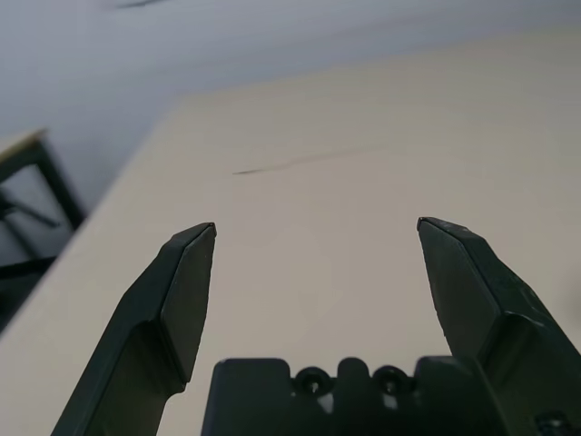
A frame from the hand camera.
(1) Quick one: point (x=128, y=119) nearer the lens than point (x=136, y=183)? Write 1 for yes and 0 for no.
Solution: 0
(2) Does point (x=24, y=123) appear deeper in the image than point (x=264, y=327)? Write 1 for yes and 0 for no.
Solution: 1
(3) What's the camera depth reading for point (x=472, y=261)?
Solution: 86 mm
